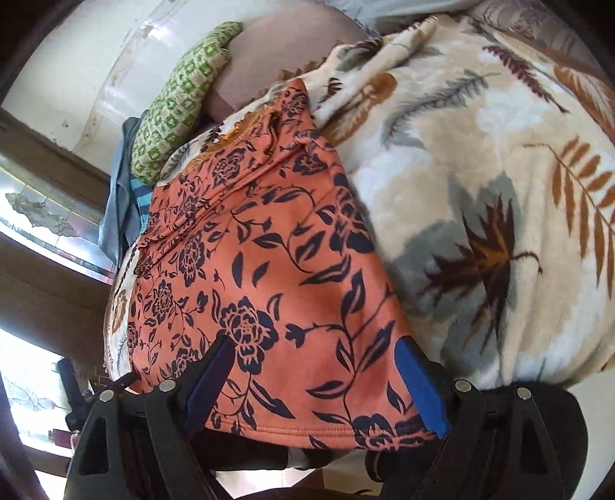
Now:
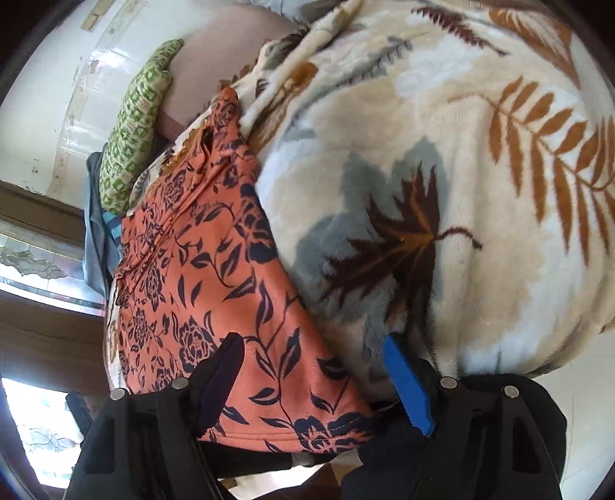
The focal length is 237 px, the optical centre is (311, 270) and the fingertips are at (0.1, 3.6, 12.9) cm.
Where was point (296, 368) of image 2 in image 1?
[379, 362]
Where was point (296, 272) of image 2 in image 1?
[397, 267]
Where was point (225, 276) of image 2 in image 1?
[300, 260]
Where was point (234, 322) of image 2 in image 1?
[313, 309]
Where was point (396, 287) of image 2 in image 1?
[485, 293]
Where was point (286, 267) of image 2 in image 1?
[385, 261]
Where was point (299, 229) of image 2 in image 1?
[412, 227]
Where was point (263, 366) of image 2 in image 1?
[341, 357]
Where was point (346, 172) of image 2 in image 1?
[450, 186]
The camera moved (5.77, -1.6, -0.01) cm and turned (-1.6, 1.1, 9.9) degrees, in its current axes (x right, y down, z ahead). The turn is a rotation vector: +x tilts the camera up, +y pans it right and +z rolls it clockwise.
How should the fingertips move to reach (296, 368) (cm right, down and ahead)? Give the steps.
Same point in image 1: (379, 362)
Lens distortion: too large to triangulate
Depth ≈ 13.7 cm
Right of the camera ≈ -0.9 cm
Down from the camera ≈ 6.0 cm
From the fingertips = (right, down, depth) − fingertips = (-0.9, 6.0, 13.7) − (0.1, 3.6, 12.9) = (-1.0, 2.4, 0.8) cm
Between the fingers? no
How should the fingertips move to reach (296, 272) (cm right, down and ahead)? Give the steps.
Same point in image 1: (397, 267)
Lens distortion: small
With the camera's turn undone = (397, 267) rotated by (1.6, -1.1, -9.9) degrees = (390, 246)
Parallax in x = 390 − 296 = 94 px
Pixels from centre = 390 − 311 = 79 px
Depth = (focal length × move right − pixels from centre × move ahead) / parallax = (237 × 5.77 − 79 × (-0.01)) / 94 = (1367.49 − (-0.79)) / 94 = 1368.28 / 94 = 14.6 cm
Right of the camera = (x − centre x) × depth / focal length = (296 − 311) × 14.6 / 237 = -0.9 cm
Down from the camera = (y − centre y) × depth / focal length = (272 − 270) × 14.6 / 237 = 0.1 cm
From the fingertips = (right, down, depth) − fingertips = (-0.9, 0.1, 14.6) − (0.1, 3.6, 12.9) = (-1.0, -3.5, 1.7) cm
Between the fingers? no
